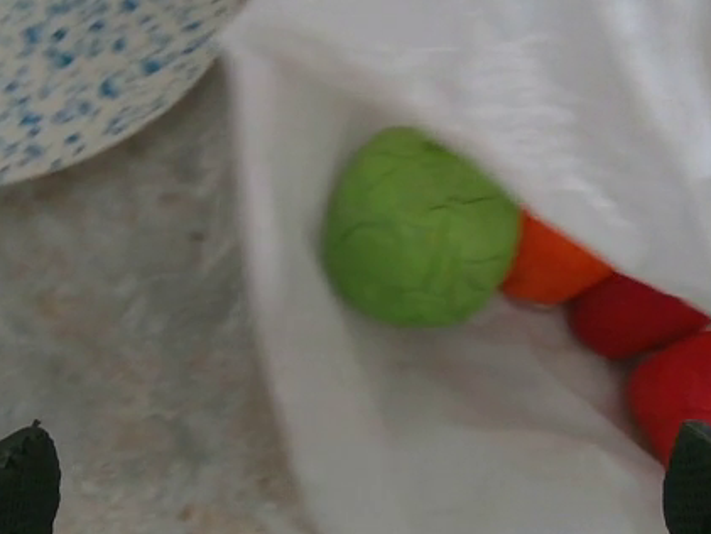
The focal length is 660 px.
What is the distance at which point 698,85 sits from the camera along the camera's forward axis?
0.13 metres

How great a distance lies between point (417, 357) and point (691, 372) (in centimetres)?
10.7

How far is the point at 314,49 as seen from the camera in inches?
4.94

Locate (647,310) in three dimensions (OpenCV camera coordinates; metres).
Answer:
(0.118, 0.017, 0.267)

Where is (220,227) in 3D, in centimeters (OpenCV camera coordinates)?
(-5.0, -1.5, 24.7)

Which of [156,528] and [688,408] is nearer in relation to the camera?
[156,528]

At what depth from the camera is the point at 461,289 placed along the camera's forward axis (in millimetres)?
216

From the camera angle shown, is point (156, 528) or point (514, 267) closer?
point (156, 528)

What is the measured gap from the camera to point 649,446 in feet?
0.93

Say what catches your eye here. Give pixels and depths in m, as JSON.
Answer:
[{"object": "orange fruit", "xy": [553, 264], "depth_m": 0.252}, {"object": "round green fruit", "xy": [417, 227], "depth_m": 0.206}]

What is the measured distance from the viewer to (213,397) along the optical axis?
223 mm

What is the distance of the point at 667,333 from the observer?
0.27 m

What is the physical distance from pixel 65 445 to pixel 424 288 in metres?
0.12

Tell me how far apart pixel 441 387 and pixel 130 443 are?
116 millimetres

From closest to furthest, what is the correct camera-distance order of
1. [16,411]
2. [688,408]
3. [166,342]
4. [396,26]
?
[396,26] < [16,411] < [166,342] < [688,408]

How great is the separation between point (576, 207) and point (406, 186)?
74 mm

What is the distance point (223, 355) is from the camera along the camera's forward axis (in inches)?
9.05

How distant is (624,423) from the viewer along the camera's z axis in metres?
0.29
